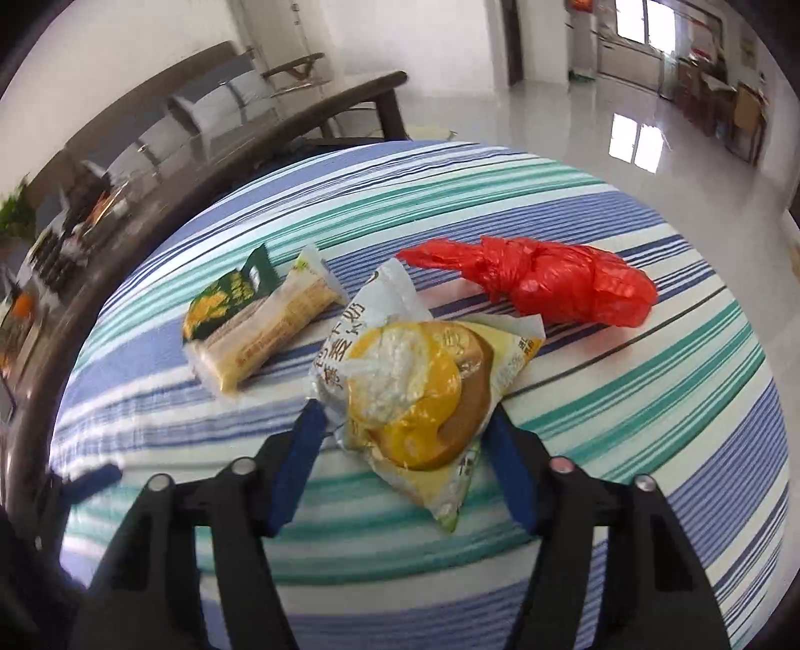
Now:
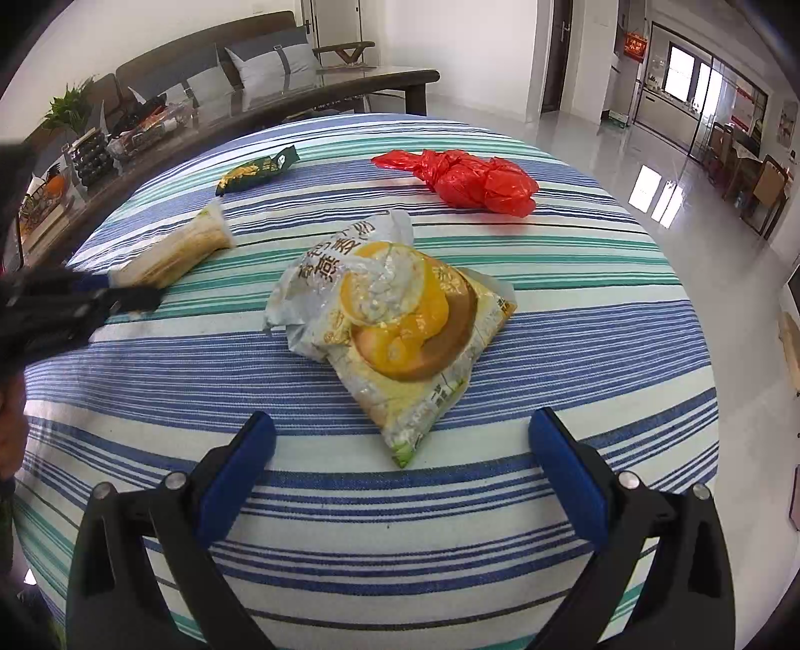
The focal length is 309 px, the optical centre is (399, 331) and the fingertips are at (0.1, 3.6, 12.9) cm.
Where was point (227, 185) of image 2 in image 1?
[194, 332]
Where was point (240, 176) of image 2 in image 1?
[205, 319]
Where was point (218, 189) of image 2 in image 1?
[187, 336]
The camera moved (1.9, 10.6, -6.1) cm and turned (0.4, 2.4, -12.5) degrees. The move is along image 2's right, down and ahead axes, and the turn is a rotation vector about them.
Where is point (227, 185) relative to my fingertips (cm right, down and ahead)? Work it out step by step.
In image 1: (194, 332)
Lens distortion: too large to triangulate
Estimated depth ≈ 22.6 cm
Right of the camera ≈ -15.7 cm
Down from the camera ≈ -13.3 cm
From the fingertips = (right, down, depth) - fingertips = (-15.7, -13.3, 22.6) - (0.1, 3.6, 12.9) = (-15.8, -16.9, 9.7) cm
Between the fingers? no
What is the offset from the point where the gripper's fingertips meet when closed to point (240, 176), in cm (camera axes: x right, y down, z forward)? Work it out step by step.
In image 1: (205, 319)
Lens distortion: too large to triangulate
Estimated depth ≈ 22.8 cm
Right of the camera ≈ -14.5 cm
Down from the camera ≈ -14.1 cm
From the fingertips = (right, down, depth) - fingertips = (-14.5, -14.1, 22.8) - (0.1, 3.6, 12.9) = (-14.6, -17.7, 9.9) cm
Between the fingers? no
